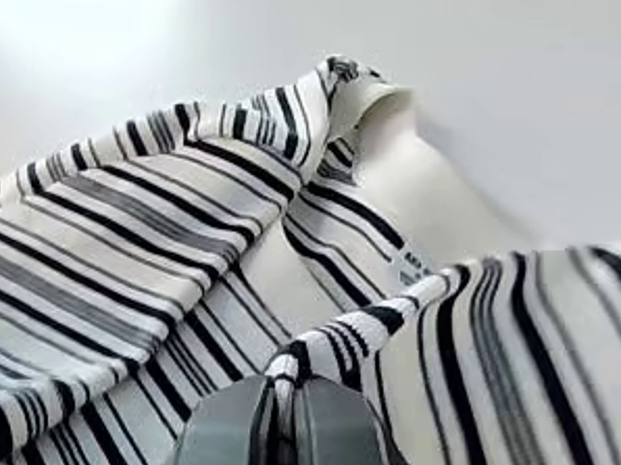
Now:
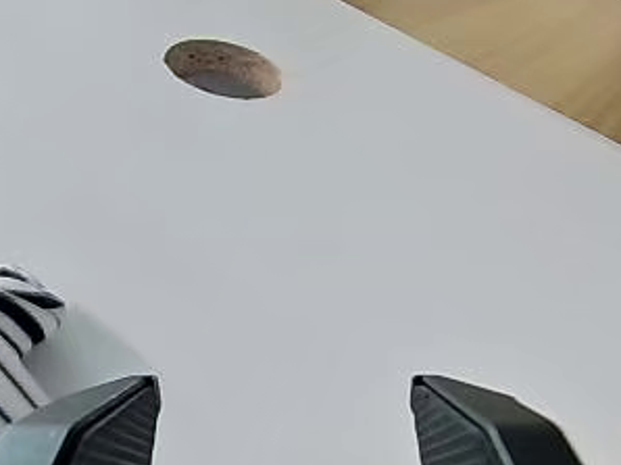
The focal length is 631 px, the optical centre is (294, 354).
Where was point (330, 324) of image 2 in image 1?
out of view
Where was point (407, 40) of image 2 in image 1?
out of view
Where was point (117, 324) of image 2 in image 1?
out of view
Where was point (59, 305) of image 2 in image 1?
moved
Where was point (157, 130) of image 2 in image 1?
out of view
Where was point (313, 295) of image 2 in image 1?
out of view
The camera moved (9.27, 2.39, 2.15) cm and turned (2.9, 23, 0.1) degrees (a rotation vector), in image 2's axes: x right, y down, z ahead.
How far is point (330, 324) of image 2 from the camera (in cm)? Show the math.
Same point in image 1: out of view, so can't triangulate
Estimated depth ≈ 18.0 cm
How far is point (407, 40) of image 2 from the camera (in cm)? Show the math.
Same point in image 1: out of view, so can't triangulate
Estimated depth ≈ 33.8 cm
